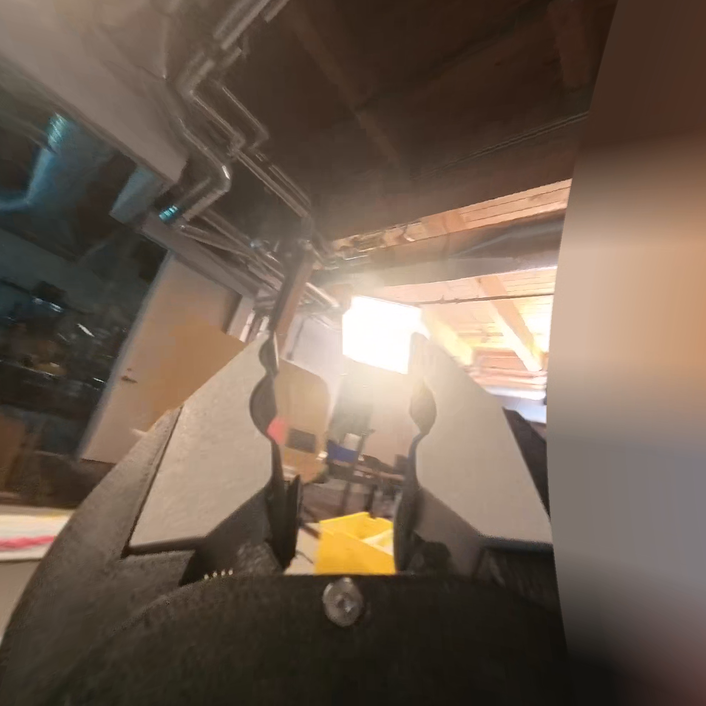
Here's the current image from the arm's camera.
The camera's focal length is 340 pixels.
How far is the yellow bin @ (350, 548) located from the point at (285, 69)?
2.99 m
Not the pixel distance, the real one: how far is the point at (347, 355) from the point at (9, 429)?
2.48 m
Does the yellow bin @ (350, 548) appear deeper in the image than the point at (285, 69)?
No
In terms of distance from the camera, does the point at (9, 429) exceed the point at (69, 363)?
No
